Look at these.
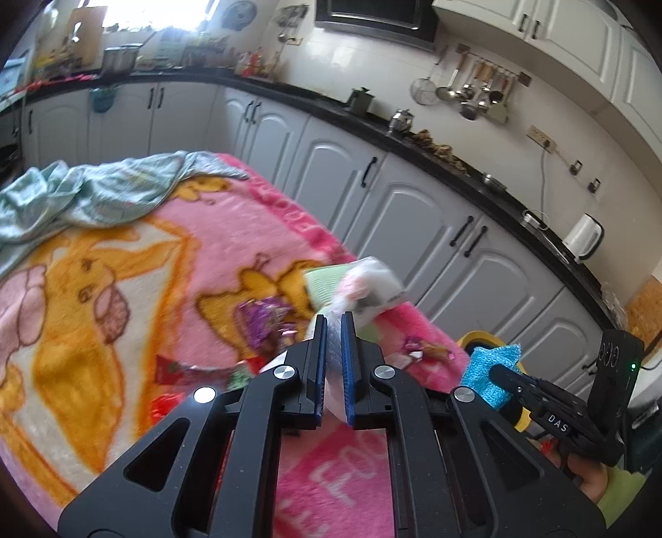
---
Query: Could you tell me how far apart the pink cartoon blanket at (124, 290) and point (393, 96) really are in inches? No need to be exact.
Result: A straight line from the pink cartoon blanket at (124, 290) to point (393, 96) would be 60 in long.
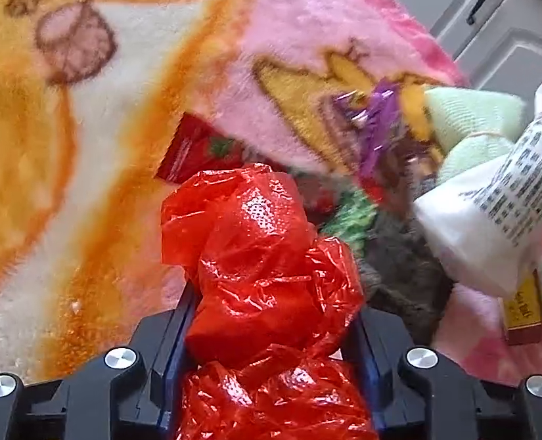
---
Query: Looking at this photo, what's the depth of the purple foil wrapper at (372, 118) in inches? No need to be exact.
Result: Relative to the camera, the purple foil wrapper at (372, 118) sits at a depth of 9 in.
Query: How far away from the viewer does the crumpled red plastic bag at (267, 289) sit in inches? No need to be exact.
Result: The crumpled red plastic bag at (267, 289) is at a depth of 4 in.
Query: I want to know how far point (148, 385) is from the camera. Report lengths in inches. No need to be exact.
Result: Seen from the camera, point (148, 385) lies at a depth of 3 in.
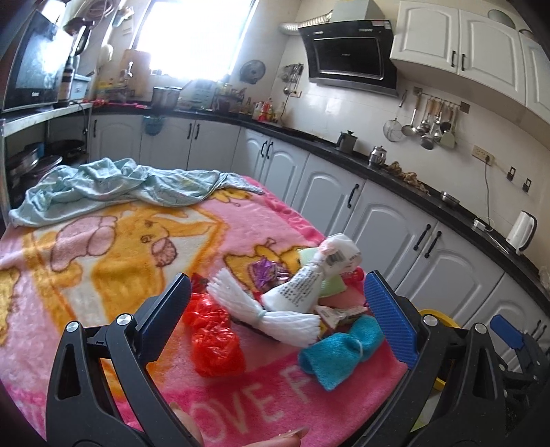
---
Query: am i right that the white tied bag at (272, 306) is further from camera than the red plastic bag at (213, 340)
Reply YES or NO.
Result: YES.
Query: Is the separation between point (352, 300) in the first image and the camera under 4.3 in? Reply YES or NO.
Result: NO.
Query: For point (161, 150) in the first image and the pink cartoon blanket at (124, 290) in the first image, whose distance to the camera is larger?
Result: Comparing how far point (161, 150) in the first image and the pink cartoon blanket at (124, 290) in the first image are from the camera, the farther is point (161, 150) in the first image.
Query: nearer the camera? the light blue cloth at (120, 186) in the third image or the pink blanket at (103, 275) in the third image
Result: Of the light blue cloth at (120, 186) in the third image and the pink blanket at (103, 275) in the third image, nearest the camera position is the pink blanket.
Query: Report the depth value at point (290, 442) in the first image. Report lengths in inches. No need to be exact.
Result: From the lens, point (290, 442) in the first image is about 8 in away.
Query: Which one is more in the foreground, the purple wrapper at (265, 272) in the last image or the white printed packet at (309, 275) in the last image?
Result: Between the purple wrapper at (265, 272) in the last image and the white printed packet at (309, 275) in the last image, the one that comes first in depth is the white printed packet.
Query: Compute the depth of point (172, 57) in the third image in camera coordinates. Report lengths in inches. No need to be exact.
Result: The distance from the camera to point (172, 57) in the third image is 55 in.
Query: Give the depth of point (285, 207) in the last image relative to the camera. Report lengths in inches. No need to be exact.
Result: Along the camera's viewing axis, point (285, 207) in the last image is 25 in out.
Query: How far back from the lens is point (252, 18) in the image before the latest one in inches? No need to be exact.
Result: Point (252, 18) in the image before the latest one lies at roughly 11 in from the camera.
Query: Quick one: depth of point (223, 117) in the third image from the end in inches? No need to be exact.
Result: In camera coordinates, point (223, 117) in the third image from the end has a depth of 51 in.
